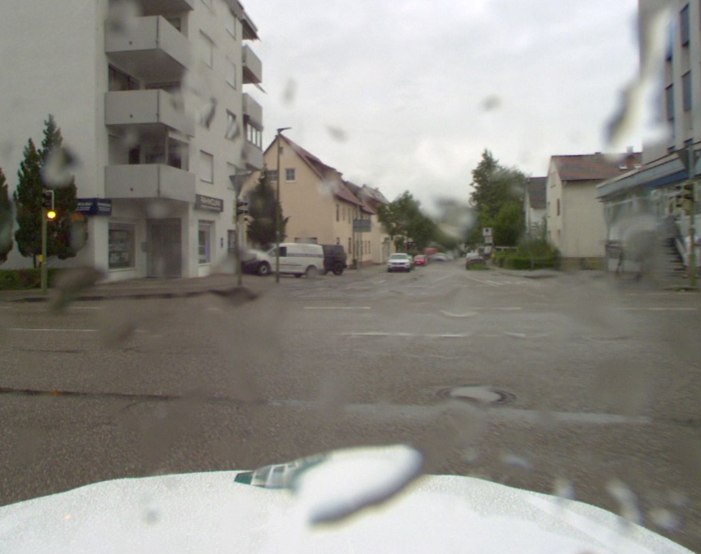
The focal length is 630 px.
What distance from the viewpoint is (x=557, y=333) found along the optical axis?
967 cm

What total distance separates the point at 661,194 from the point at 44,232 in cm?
2881

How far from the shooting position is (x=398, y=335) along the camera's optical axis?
973 centimetres

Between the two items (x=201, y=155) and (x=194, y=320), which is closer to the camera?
(x=194, y=320)

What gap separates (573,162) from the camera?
2430 inches

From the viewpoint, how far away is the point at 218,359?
786 centimetres

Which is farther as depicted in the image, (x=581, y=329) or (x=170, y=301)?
(x=170, y=301)

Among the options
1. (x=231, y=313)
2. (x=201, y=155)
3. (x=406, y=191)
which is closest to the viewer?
(x=231, y=313)

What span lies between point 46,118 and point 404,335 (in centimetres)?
1839

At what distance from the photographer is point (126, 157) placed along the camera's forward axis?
80.0ft

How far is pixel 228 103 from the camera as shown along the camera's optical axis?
31640 millimetres

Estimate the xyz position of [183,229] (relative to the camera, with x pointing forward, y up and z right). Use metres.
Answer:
(26.15, 1.99, -7.27)

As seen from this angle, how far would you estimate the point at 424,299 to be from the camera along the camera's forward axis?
588 inches

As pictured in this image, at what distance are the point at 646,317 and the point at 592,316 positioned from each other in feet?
2.68

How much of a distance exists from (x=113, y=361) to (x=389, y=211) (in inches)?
2222

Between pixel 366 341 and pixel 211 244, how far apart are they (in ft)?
72.7

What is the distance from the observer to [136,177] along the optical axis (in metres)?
22.4

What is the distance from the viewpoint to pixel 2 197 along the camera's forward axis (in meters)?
18.7

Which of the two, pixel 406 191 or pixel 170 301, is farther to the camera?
pixel 406 191

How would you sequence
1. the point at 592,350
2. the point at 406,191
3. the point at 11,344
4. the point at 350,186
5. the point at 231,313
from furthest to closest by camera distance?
the point at 350,186 > the point at 406,191 > the point at 231,313 > the point at 11,344 > the point at 592,350

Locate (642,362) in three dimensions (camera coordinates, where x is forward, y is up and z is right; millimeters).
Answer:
(7572, -912, 3183)

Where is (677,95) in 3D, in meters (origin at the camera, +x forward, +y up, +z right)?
(29.45, 8.01, 14.23)

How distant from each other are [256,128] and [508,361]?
1255 inches
